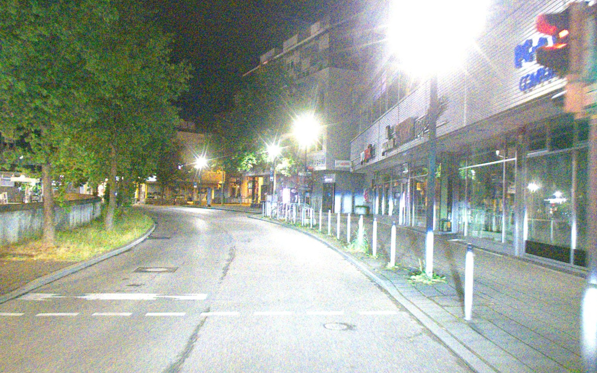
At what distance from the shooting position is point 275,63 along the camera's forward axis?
4847cm

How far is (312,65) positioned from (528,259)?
40.0 metres

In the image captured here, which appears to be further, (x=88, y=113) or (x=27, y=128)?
(x=88, y=113)

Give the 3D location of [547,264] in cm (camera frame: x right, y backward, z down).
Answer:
(558, -1326, 165)

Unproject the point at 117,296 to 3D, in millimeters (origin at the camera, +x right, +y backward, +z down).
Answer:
(-2776, -9176, 1609)

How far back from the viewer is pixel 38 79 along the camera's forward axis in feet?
43.5

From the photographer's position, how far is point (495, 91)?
42.6 ft

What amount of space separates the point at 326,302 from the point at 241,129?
3786 centimetres

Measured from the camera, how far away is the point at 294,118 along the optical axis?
45.9 meters

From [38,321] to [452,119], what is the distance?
12.1 meters

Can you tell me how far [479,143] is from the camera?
19.4m

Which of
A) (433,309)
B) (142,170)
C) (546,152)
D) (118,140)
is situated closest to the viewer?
(433,309)

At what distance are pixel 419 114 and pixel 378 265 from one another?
905 centimetres

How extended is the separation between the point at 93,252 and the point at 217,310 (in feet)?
24.5

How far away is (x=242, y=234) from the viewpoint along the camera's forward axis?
2343 centimetres

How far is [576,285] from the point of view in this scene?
991cm

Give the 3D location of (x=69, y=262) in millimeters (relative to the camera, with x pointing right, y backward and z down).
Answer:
(-4817, -12602, 1534)

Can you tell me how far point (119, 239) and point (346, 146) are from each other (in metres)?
30.7

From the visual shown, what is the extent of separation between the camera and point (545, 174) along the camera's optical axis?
13.7 m

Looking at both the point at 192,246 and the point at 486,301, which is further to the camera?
the point at 192,246

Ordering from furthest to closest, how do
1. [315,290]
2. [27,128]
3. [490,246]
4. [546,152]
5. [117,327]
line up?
[490,246]
[27,128]
[546,152]
[315,290]
[117,327]

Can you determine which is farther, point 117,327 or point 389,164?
point 389,164

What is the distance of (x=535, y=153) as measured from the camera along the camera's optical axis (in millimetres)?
14215
